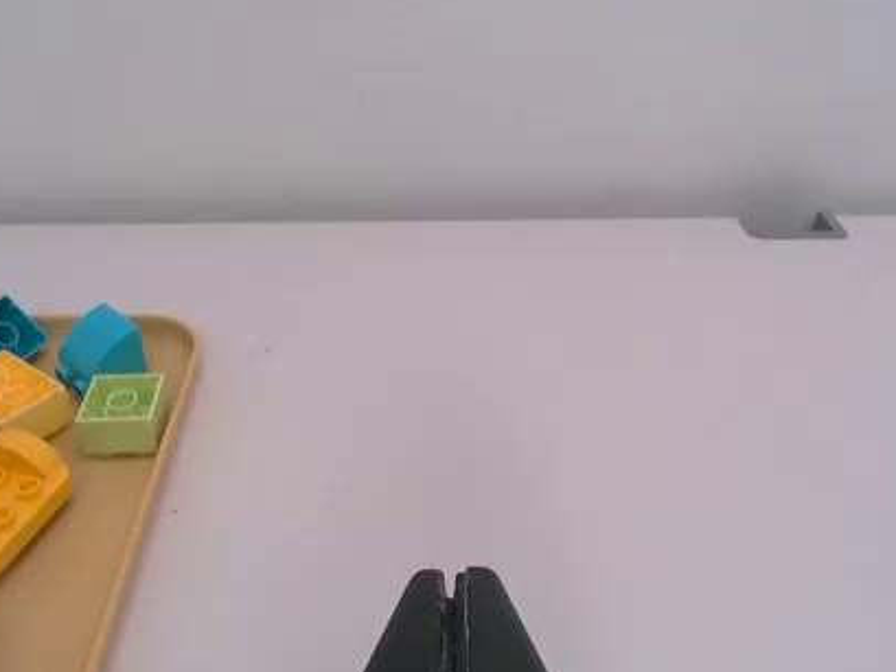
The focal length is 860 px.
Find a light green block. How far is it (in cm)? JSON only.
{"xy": [123, 414], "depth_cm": 37.2}
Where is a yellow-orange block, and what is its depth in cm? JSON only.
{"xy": [1, 392], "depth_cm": 37.7}
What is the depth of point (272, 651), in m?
0.298
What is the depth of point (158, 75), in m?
0.535
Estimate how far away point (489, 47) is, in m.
0.533
